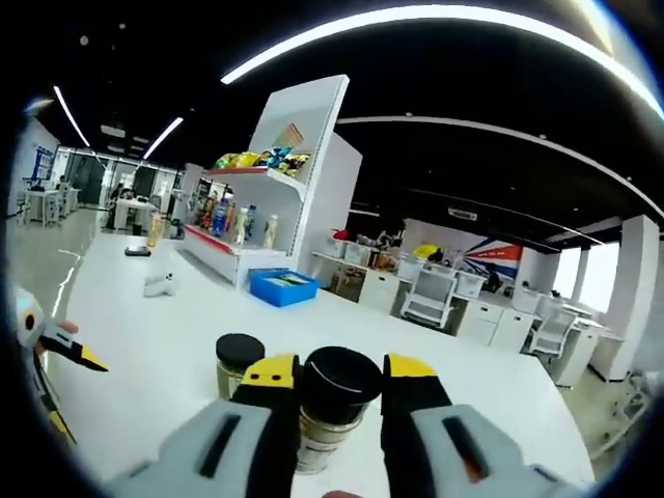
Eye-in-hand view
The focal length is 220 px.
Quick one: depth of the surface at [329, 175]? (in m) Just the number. 3.0
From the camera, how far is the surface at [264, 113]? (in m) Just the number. 1.4
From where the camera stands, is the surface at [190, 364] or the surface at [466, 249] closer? surface at [190, 364]
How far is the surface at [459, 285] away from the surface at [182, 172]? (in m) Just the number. 7.2
